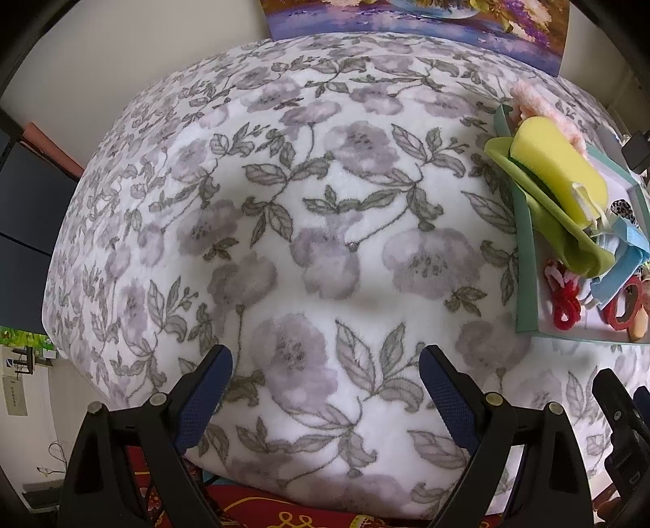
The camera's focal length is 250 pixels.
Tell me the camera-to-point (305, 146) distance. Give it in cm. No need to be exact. 22
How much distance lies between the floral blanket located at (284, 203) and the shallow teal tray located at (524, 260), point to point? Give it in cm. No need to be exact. 21
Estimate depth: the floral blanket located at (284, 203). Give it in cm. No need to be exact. 21
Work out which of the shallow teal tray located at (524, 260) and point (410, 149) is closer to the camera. shallow teal tray located at (524, 260)
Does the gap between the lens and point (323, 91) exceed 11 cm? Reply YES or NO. YES.
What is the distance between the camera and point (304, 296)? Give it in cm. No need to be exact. 19
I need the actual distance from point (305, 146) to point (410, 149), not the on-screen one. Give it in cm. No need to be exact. 10
